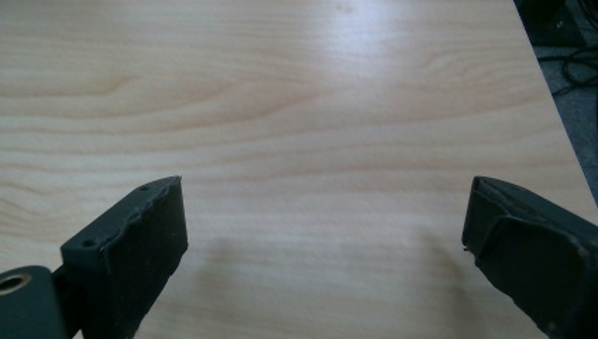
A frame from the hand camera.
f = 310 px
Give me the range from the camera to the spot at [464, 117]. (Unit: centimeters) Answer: 13.4 centimeters
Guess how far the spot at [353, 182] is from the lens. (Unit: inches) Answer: 4.8 inches
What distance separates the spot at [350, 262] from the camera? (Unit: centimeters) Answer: 10.6 centimeters
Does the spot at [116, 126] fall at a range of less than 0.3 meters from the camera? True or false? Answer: true
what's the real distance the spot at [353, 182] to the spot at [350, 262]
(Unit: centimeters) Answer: 3.1 centimeters
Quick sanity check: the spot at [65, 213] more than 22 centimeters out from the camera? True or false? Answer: false
